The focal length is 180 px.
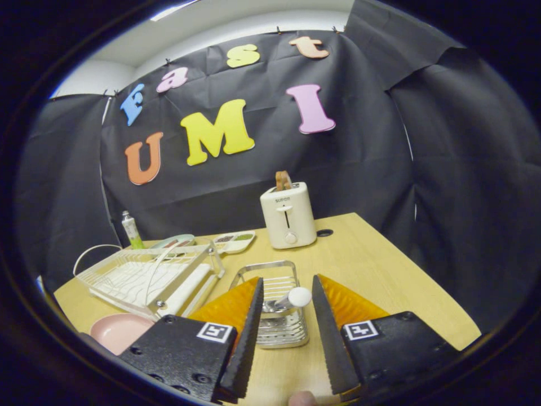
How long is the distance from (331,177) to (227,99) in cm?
61.8

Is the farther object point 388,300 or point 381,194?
point 381,194

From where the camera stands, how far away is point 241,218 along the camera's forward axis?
0.779m

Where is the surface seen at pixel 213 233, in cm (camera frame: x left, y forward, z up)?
(27.0, 81.1, -16.2)

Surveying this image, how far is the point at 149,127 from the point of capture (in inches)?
29.28

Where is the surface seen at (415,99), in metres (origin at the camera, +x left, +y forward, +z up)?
(-0.561, 0.421, 0.493)

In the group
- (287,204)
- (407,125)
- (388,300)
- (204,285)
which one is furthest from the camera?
(407,125)

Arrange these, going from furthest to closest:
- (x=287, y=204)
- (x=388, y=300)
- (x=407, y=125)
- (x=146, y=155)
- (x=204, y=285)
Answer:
(x=146, y=155) > (x=407, y=125) > (x=287, y=204) > (x=204, y=285) > (x=388, y=300)

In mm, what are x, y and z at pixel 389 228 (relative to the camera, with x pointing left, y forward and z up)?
(-541, 698, -133)

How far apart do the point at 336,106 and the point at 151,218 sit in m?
1.112

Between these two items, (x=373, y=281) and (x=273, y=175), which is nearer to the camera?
(x=373, y=281)

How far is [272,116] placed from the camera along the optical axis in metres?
0.680

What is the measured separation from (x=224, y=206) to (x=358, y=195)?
1.891ft

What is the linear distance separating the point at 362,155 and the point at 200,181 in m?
0.711

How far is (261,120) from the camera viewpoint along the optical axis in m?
0.689

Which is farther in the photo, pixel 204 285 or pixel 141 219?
pixel 141 219

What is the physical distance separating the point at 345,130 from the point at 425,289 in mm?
704

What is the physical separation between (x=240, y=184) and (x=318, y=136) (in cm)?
39.3

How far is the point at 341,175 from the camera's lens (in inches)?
27.29

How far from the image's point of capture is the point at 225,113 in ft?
2.288

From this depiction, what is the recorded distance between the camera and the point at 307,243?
44.1 cm

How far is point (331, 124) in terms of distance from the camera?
655 mm

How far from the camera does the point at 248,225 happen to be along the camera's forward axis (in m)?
0.782
